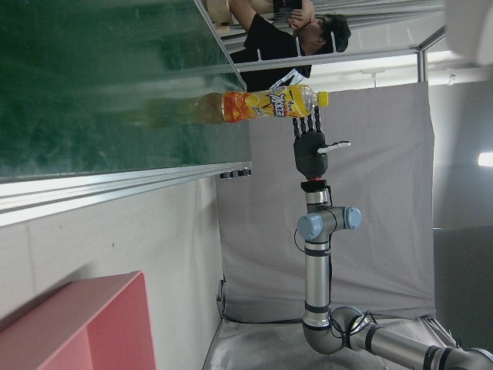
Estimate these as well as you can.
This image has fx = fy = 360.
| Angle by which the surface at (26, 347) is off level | 85° |
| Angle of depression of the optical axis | 7° |
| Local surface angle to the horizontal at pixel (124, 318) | 89° |
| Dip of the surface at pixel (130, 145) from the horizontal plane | 0° |
